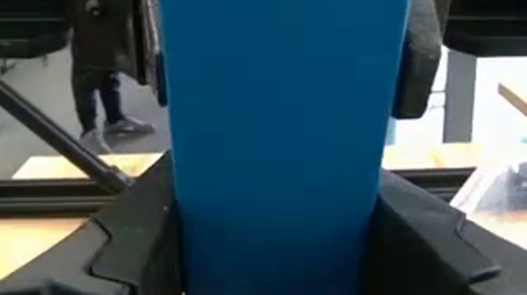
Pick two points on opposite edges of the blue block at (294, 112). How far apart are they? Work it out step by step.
Physical span ≈ 3.0 cm
Opposite edges: (170, 112), (387, 112)
Apparent span = 387 - 170 = 217 px
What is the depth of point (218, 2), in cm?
6.8
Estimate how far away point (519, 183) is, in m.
0.45
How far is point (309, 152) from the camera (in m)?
0.08
